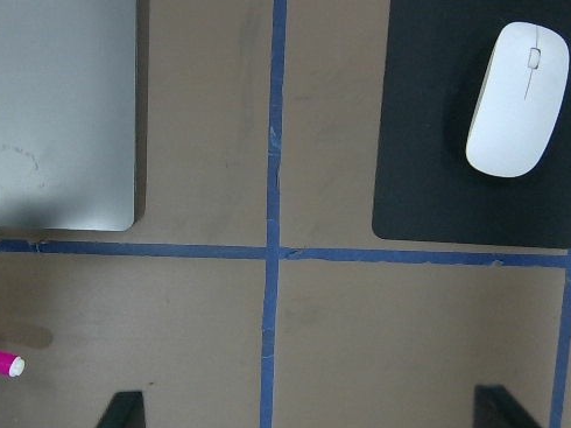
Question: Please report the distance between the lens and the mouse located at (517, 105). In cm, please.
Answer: 39.2 cm.

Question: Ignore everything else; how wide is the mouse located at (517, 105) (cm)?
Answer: About 6.0 cm, judging by the image.

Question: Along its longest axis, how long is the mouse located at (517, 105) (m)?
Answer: About 0.113 m.

